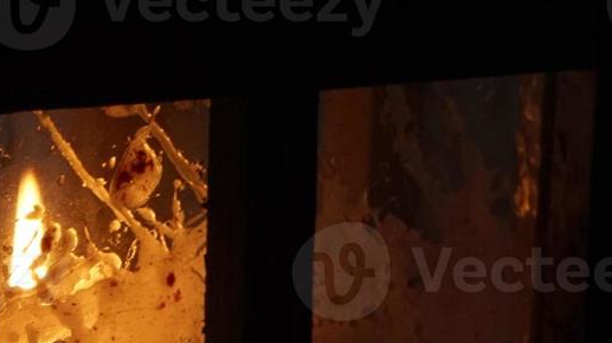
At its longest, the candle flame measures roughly 1.5 cm.
